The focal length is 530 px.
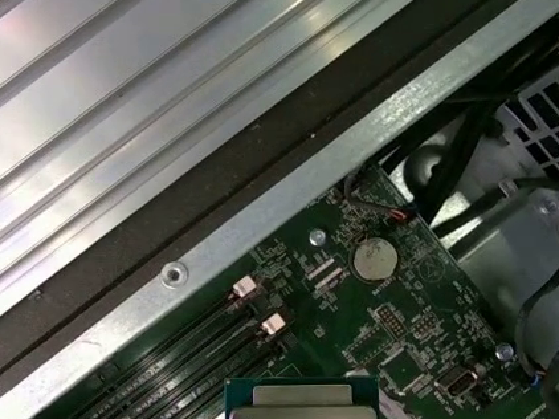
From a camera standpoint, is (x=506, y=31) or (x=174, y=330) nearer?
(x=506, y=31)

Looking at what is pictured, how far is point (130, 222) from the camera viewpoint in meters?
0.097

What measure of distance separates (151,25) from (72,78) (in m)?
0.048

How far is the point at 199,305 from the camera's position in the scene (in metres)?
0.240

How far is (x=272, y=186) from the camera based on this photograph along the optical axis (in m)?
0.098

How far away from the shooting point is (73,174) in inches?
10.12

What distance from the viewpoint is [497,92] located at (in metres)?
0.241

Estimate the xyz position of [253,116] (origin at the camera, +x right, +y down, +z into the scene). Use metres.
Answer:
(-0.013, -0.046, 0.260)

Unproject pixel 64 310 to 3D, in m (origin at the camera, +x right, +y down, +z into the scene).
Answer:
(-0.040, 0.019, 0.094)

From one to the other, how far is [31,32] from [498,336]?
0.271 meters

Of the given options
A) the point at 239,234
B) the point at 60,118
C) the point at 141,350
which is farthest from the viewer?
the point at 60,118

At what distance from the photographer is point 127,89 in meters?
0.261

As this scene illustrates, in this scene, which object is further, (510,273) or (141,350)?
(510,273)

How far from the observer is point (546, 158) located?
0.249 metres

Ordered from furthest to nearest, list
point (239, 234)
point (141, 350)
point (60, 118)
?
point (60, 118) → point (141, 350) → point (239, 234)

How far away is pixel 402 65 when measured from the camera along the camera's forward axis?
101mm

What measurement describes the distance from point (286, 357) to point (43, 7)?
21.1 cm

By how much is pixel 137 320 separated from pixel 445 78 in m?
0.073

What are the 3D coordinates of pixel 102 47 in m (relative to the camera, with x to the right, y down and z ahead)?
(-0.089, -0.081, 0.263)

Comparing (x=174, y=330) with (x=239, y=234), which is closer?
(x=239, y=234)

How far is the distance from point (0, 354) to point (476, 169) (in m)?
0.235

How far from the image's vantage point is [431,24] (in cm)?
10.2
